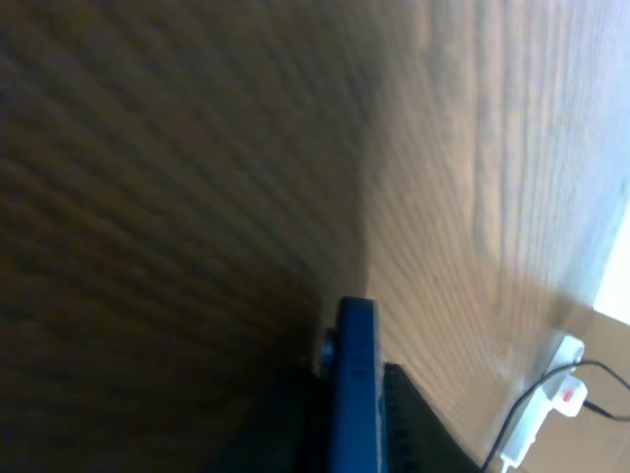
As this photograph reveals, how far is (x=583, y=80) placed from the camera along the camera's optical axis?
0.175 m

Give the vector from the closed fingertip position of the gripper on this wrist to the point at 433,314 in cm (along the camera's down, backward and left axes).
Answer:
(-0.6, -5.5, -3.7)

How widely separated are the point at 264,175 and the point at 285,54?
18mm

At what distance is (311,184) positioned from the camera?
0.076m

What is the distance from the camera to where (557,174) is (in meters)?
0.206

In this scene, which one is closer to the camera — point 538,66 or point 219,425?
point 219,425

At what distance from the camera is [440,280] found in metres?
0.142

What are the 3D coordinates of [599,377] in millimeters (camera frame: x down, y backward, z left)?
(322, -920, -647)

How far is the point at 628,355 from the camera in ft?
2.997

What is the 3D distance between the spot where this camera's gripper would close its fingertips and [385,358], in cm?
4.1

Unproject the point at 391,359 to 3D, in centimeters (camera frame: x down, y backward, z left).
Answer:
(4.0, -13.7, -2.5)

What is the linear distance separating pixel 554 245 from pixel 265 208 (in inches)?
10.59

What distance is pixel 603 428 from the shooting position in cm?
87.3

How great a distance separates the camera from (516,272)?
0.222m

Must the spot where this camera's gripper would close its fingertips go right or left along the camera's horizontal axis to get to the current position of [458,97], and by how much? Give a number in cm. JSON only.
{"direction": "right", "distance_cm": 2.9}

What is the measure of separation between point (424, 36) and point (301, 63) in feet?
0.108

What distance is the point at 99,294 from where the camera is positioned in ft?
0.181

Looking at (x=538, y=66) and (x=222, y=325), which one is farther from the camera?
(x=538, y=66)

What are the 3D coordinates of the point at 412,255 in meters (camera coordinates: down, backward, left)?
(0.005, -0.118, -0.027)

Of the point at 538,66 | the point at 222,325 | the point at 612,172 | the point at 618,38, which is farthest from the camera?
the point at 612,172

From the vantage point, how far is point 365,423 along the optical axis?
66 millimetres

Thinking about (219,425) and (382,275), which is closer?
(219,425)

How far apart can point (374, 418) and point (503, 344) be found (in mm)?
247

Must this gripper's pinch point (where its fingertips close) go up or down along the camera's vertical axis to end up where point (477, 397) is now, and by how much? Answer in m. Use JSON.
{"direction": "down", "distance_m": 0.077}

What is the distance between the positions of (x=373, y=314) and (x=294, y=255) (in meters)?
0.022

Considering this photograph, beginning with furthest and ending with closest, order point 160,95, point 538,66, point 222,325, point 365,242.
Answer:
point 538,66 > point 365,242 > point 222,325 > point 160,95

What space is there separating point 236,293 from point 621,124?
1.094 feet
